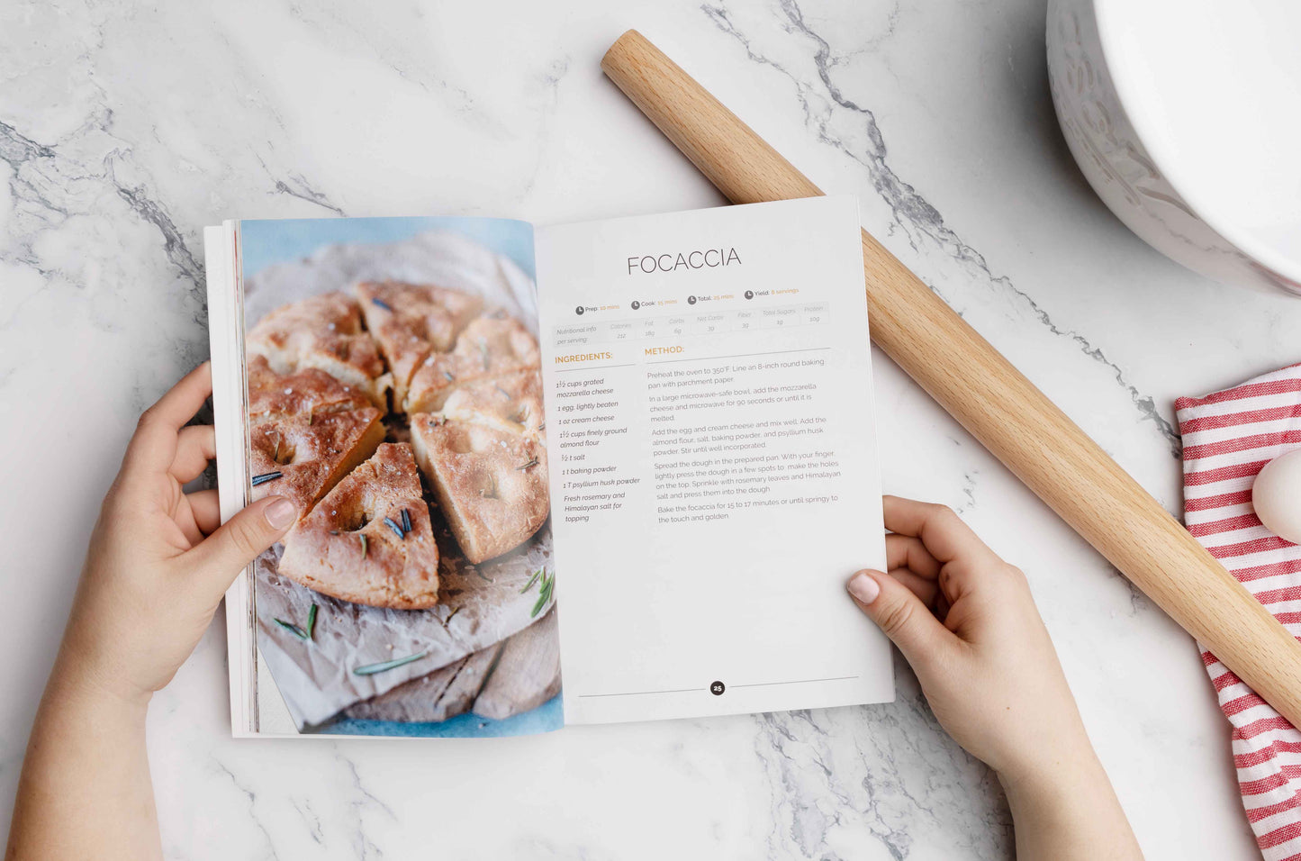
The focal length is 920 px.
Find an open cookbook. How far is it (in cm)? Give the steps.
Pixel: (548, 467)
Edges: (220, 477), (876, 462)
Size in pixels = sqrt((876 - 220)**2 + (477 - 462)**2) = 656 px
Actual size ~ 28.3 cm
Depth = focal length * actual size / size in pixels = 920 * 28.3 / 656 = 39.7 cm
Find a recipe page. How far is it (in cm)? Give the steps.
Pixel: (710, 462)
Edges: (703, 212), (718, 711)
Size in pixels = sqrt((718 - 703)**2 + (711 - 212)**2) = 499 px
Actual size ~ 21.8 cm
Depth = focal length * actual size / size in pixels = 920 * 21.8 / 499 = 40.2 cm
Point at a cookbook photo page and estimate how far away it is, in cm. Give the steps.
Pixel: (400, 476)
Edges: (380, 219), (420, 734)
Size in pixels = sqrt((420 - 380)**2 + (734 - 219)**2) = 517 px
Actual size ~ 22.0 cm
Depth = focal length * actual size / size in pixels = 920 * 22.0 / 517 = 39.1 cm
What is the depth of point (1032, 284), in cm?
42.1
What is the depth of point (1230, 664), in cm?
39.3
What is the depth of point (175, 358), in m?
0.419
